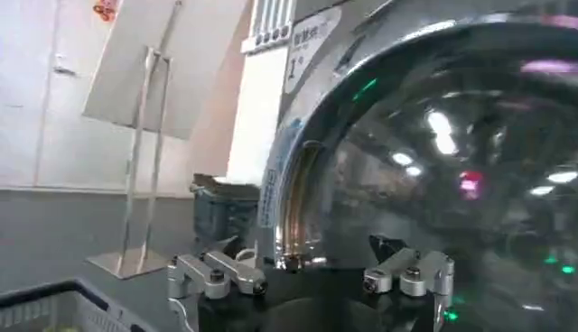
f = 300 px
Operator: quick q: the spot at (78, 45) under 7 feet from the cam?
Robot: no
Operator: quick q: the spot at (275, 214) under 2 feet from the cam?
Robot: yes
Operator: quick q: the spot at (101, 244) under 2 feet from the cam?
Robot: no
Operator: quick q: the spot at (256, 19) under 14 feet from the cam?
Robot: yes
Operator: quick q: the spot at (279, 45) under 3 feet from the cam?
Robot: no
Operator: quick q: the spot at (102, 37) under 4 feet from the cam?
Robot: no
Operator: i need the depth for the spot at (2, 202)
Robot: 7.2 feet
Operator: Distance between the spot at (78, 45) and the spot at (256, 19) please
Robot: 6.0 feet
